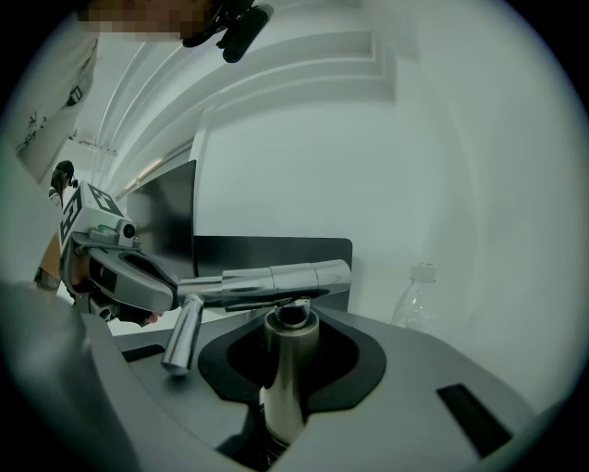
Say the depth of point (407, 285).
345 millimeters
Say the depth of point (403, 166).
351 millimeters
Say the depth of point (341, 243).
353 millimeters
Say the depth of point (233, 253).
423 millimeters
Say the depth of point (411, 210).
347 millimeters
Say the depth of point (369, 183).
382 millimeters
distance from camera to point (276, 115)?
462 millimeters
